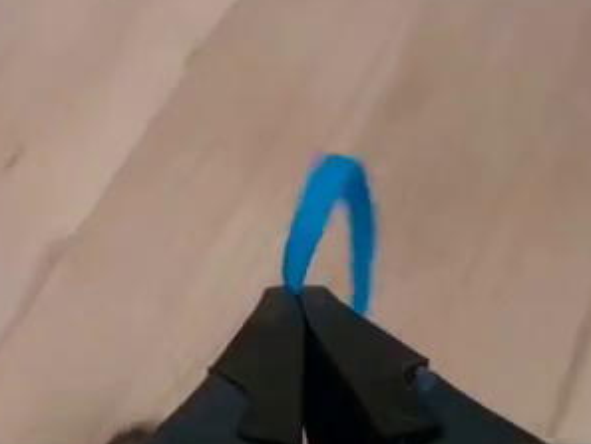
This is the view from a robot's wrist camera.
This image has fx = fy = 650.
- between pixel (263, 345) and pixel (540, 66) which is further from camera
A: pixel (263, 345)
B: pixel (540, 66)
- B
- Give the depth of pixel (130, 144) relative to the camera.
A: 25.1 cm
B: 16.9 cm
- A
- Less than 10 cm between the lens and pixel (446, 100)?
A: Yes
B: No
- B
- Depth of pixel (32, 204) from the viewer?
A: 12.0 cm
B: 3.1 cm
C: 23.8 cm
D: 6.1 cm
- C
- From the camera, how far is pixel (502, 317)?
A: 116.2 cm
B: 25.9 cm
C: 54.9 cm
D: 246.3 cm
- B
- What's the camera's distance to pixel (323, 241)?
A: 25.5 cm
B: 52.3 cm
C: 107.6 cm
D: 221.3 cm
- A
